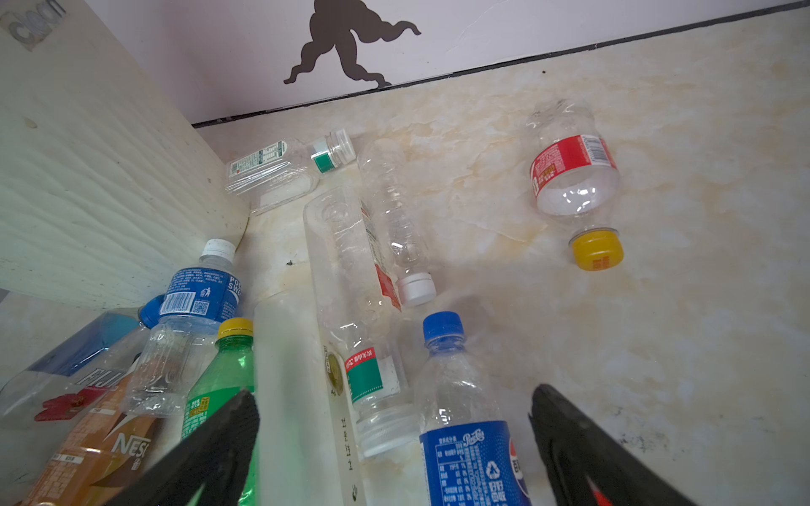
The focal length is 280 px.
### If this image were mirrored top-to-bottom, would the blue cap at [443, 324] then be to the left or right of the green bottle at [226, 376]?
right

### With x increasing to the right across the image, is the x-coordinate of the green bottle at [226, 376] less than that of the blue cap at [443, 324]?
yes

